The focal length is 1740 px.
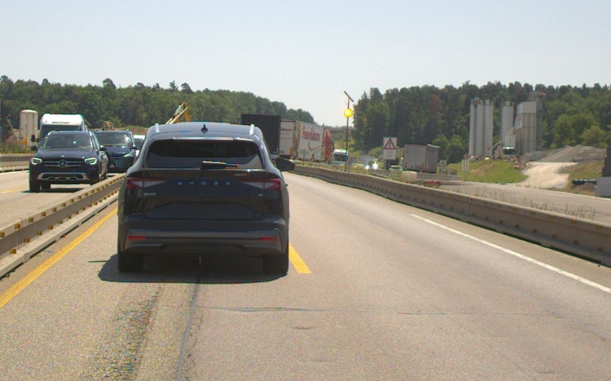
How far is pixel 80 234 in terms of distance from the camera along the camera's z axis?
24.8 m

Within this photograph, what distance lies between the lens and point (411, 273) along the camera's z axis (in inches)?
754

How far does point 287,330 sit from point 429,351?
1.49 m

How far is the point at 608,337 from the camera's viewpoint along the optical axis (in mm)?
13573

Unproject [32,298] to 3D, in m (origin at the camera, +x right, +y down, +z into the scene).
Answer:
(-2.45, 0.97, 15.61)

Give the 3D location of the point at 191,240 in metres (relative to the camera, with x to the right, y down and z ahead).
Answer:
(-1.11, 0.49, 16.99)

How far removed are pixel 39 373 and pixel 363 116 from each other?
5975 cm

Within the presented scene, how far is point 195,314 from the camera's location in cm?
1440

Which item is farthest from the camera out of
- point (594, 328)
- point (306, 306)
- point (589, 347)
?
point (306, 306)

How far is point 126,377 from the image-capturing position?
10735mm

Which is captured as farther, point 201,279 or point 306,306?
point 201,279

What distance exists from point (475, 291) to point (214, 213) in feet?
8.69

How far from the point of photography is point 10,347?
39.7ft

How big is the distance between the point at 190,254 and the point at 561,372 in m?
6.49

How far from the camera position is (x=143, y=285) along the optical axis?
17052 mm

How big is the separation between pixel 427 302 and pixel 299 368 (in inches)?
187

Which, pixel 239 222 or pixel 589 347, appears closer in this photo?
pixel 589 347

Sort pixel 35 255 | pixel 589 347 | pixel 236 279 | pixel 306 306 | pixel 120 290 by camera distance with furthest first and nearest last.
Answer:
pixel 35 255 > pixel 236 279 > pixel 120 290 > pixel 306 306 > pixel 589 347

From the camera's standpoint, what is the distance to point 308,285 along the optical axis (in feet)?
57.1

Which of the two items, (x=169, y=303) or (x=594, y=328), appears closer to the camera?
(x=594, y=328)

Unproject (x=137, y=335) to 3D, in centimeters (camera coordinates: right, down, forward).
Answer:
(-125, 107, 1300)

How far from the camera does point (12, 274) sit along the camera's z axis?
674 inches

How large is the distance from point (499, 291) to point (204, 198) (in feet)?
9.98
